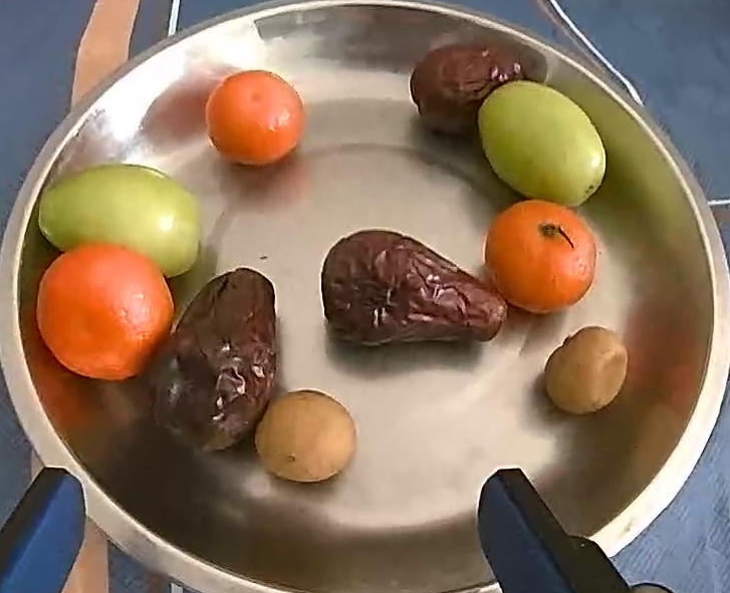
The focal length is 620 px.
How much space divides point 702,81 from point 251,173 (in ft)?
0.768

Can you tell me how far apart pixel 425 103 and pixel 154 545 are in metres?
0.178

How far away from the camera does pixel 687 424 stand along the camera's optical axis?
14.8 cm

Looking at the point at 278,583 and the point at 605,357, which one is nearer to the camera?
the point at 278,583

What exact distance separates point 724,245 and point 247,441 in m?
0.194

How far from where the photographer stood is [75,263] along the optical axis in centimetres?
15.5

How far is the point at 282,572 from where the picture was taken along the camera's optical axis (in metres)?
0.134

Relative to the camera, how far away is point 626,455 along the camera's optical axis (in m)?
0.158

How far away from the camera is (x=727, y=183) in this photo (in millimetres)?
235

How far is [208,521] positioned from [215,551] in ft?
0.047

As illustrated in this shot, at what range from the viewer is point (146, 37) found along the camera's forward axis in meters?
0.257

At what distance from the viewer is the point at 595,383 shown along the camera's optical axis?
169 mm

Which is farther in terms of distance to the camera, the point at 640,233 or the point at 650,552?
the point at 640,233

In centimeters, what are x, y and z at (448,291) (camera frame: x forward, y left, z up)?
(17.3, -2.4, 0.1)

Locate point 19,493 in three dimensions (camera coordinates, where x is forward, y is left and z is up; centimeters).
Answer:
(16.0, 10.4, -6.1)

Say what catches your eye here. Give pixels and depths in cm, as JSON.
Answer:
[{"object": "metal plate", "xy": [673, 188], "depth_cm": 19.4}, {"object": "orange tangerine", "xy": [105, 310], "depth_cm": 15.1}, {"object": "small brown round fruit", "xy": [306, 435], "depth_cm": 15.4}, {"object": "wrinkly dark date", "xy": [221, 358], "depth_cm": 15.2}, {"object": "green fruit", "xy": [123, 218], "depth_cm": 17.2}]

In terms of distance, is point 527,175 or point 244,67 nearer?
point 527,175

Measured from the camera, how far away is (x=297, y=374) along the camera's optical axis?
185 mm
